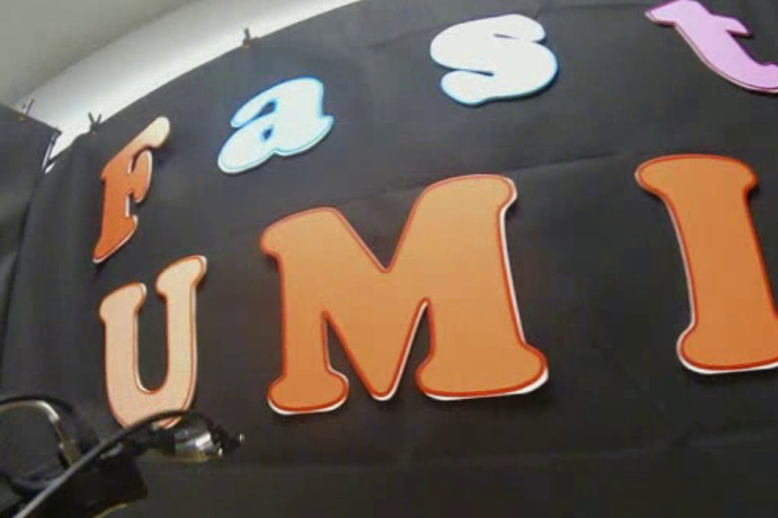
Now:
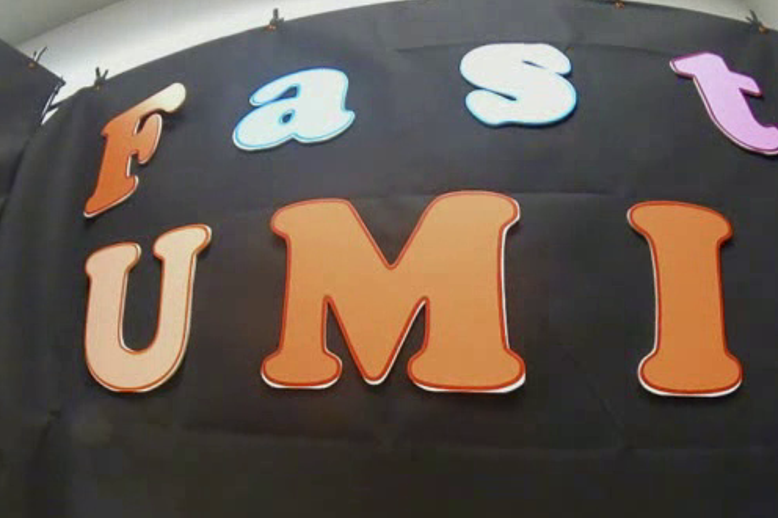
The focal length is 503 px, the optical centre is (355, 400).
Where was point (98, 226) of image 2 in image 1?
[106, 271]
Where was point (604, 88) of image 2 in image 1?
[584, 49]
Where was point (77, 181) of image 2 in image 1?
[83, 228]
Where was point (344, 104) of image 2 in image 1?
[321, 110]
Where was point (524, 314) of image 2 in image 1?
[536, 302]
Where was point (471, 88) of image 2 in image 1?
[445, 71]
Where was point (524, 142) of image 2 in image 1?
[510, 116]
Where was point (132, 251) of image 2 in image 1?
[137, 292]
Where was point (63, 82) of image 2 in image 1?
[59, 132]
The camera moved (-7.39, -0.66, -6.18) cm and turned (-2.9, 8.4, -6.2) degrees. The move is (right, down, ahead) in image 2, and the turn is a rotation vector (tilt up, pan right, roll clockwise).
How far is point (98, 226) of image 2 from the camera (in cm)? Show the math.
In image 1: (106, 271)
Lens distortion: too large to triangulate
Depth ≈ 85.8 cm
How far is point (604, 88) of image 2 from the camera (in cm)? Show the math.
In image 1: (584, 49)
Lens distortion: too large to triangulate
Depth ≈ 56.3 cm
